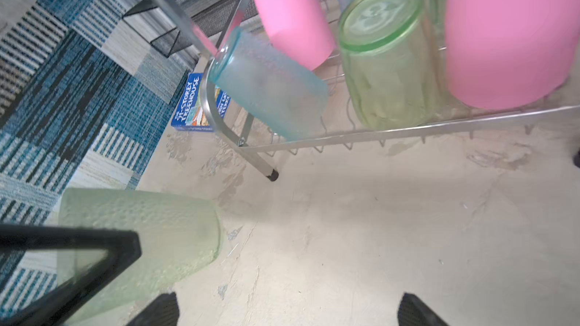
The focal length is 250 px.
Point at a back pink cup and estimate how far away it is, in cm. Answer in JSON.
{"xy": [287, 4], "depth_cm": 27.7}
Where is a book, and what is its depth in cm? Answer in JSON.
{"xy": [190, 120], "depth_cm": 53.2}
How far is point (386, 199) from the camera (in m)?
0.27
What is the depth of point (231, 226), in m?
0.37
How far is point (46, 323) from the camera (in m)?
0.11
